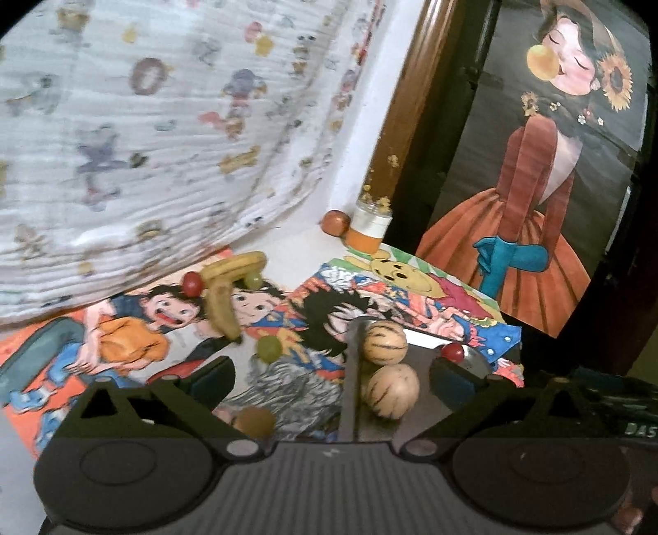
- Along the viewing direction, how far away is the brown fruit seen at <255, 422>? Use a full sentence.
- The distance from the camera to the brown fruit seen at <255, 422> comes out to 205 millimeters.
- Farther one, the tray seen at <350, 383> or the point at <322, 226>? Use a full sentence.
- From the camera's viewpoint, the farther of the tray seen at <350, 383> and the point at <322, 226> is the point at <322, 226>.
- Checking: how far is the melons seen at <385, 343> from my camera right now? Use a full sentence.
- From the lens, the melons seen at <385, 343> are about 319 millimeters away.
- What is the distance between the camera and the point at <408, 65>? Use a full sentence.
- Looking through the camera, the point at <408, 65> is about 575 millimeters away.
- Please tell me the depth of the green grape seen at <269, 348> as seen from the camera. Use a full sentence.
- The distance from the camera to the green grape seen at <269, 348> is 291 millimeters.
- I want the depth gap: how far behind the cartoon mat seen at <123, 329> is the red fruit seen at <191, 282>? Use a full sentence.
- Along the optical axis, the red fruit seen at <191, 282> is offset behind the cartoon mat seen at <123, 329> by 85 millimeters.
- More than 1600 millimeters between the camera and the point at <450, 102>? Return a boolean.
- False
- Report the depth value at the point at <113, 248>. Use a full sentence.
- Looking through the camera, the point at <113, 248> is about 230 millimeters away.
